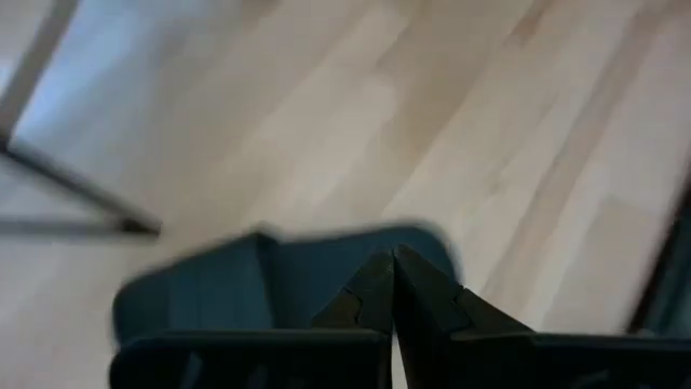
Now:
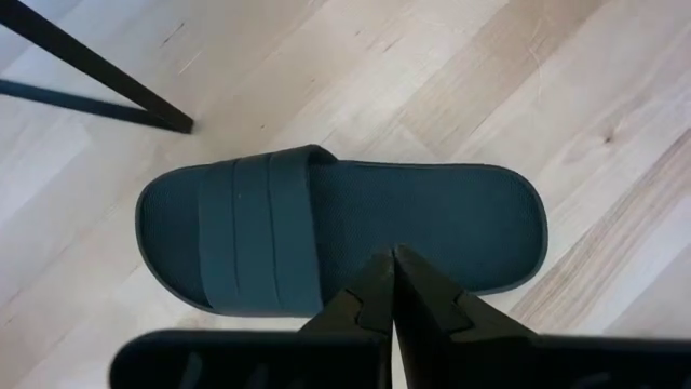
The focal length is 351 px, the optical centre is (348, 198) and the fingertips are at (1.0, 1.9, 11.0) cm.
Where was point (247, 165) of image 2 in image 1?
[205, 258]
